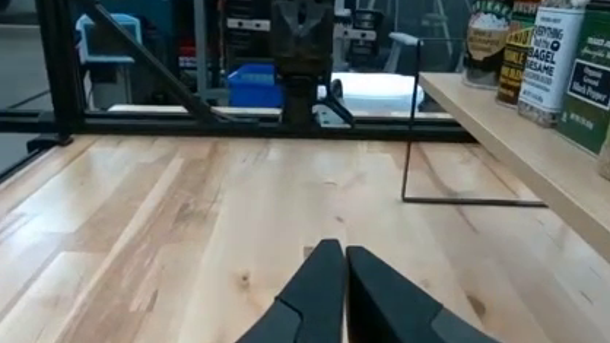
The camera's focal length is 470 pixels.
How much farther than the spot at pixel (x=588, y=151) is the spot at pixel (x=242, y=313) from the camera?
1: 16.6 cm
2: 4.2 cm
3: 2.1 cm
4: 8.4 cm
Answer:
4
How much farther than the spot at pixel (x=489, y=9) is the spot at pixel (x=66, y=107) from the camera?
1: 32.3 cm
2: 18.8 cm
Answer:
1
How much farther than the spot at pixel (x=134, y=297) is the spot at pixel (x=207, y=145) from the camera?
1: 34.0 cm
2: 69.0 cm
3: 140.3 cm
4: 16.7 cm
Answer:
1
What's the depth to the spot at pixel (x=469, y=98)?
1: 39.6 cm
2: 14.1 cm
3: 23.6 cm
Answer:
1
